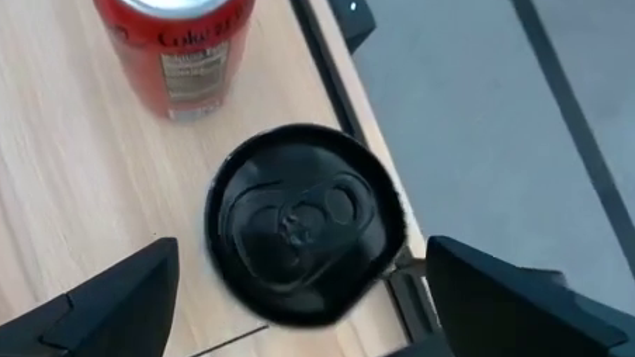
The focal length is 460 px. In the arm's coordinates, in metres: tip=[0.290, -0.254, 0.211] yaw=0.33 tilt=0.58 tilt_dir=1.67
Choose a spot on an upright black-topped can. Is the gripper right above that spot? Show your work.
Upright black-topped can: pixel (302, 224)
Where the gripper would land: (297, 254)
Error right in the image ≈ 0.001 m
Error up in the image ≈ 0.008 m
Image right, in the arm's axes = (cos(yaw), sin(yaw)) = (cos(0.33), sin(0.33)) = (0.946, 0.324)
Image up, in the arm's axes = (-sin(yaw), cos(yaw)) = (-0.324, 0.946)
Move = error right · image right + error up · image up = 0.001 · (0.946, 0.324) + 0.008 · (-0.324, 0.946) = (-0.002, 0.008) m
Target = tip + move = (0.290, -0.254) + (-0.002, 0.008) = (0.288, -0.246) m
Distance to move = √((-0.002)² + 0.008²) = 0.008 m
Lined up (within 0.02 m)? 0.008 < 0.02, so yes
